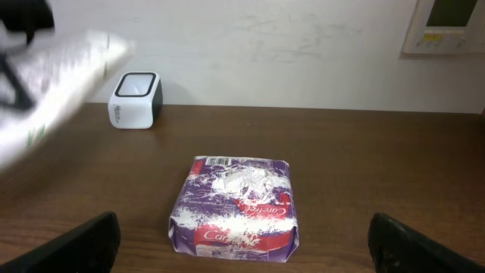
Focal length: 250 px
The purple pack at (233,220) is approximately 12 centimetres in width.
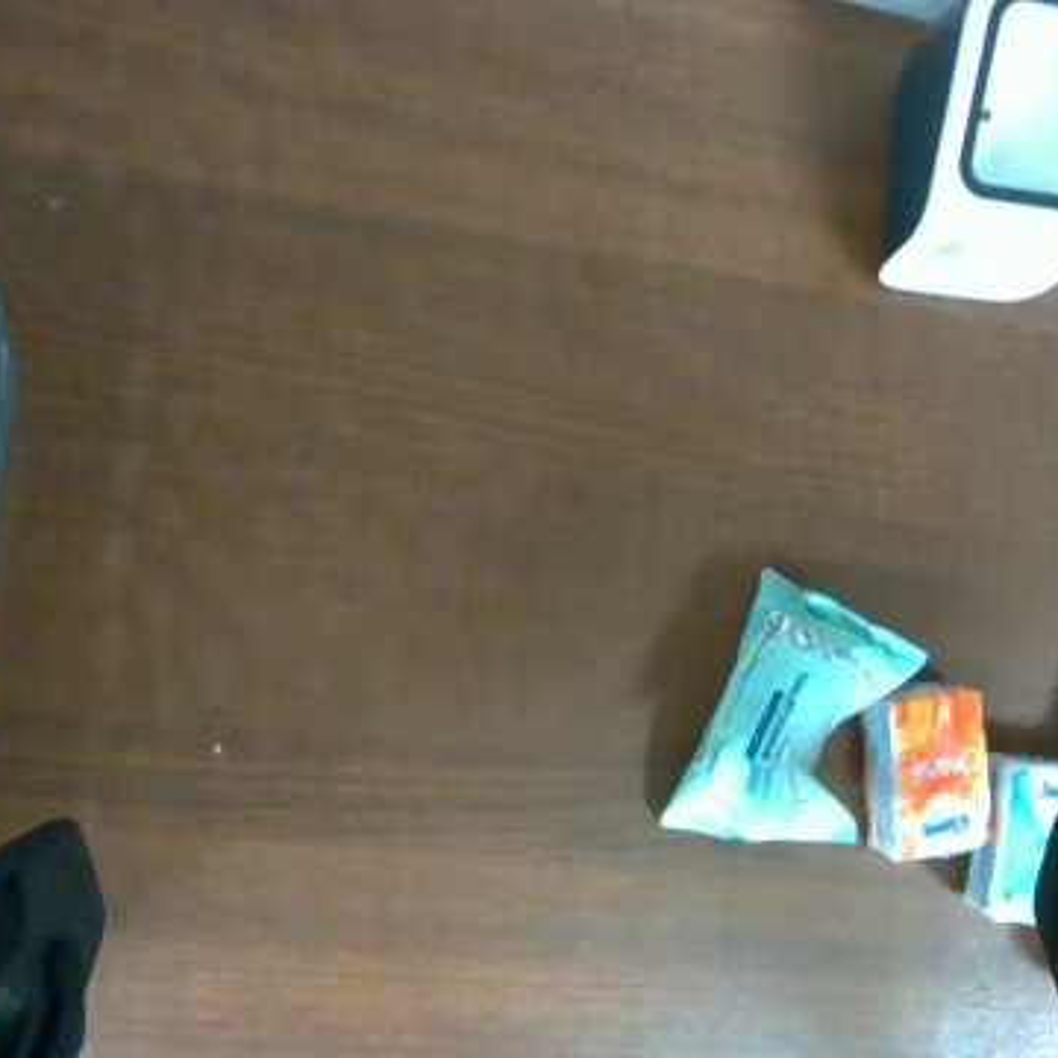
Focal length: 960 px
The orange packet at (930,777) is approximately 6 centimetres in width.
